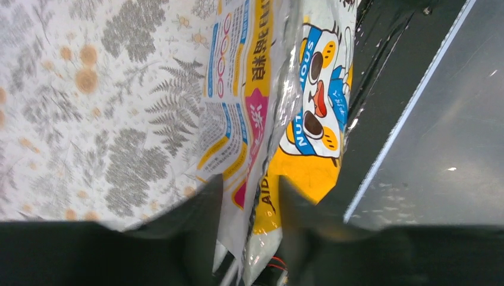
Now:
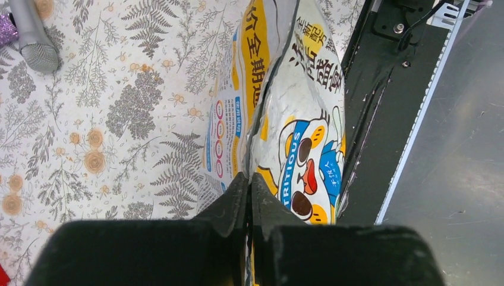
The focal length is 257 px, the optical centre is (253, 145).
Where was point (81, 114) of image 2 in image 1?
[74, 28]
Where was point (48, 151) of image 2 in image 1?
[36, 65]
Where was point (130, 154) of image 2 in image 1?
[126, 77]
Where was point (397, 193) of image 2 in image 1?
[395, 145]
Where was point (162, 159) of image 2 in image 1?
[160, 86]
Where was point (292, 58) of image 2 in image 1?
out of view
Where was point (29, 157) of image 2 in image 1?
[14, 70]
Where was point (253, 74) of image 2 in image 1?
out of view
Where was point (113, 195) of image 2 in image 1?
[105, 119]
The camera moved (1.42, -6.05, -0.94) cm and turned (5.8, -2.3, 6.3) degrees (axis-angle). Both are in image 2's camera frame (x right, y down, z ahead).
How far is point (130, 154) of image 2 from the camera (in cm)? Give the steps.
In image 1: (126, 77)
Lens distortion: small
Without the rotation = (126, 77) rotated by (-5.8, 2.3, -6.3) degrees = (136, 118)
Disparity in y = 118 - 154 = -36 px
Pixels from centre = 118 - 145 = -27 px
Depth = (focal length * move down - pixels from centre * move ahead) / disparity = (257 * (-6.05) - (-27) * (-0.94)) / (-36) = (-1554.85 - 25.38) / (-36) = -1580.23 / (-36) = 43.9 cm
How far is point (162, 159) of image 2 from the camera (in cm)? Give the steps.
In image 1: (160, 86)
Lens distortion: small
Without the rotation = (160, 86) rotated by (-5.8, 2.3, -6.3) degrees = (169, 123)
Disparity in y = 123 - 159 = -36 px
Pixels from centre = 123 - 145 = -22 px
Depth = (focal length * move down - pixels from centre * move ahead) / disparity = (257 * (-6.05) - (-22) * (-0.94)) / (-36) = (-1554.85 - 20.68) / (-36) = -1575.53 / (-36) = 43.8 cm
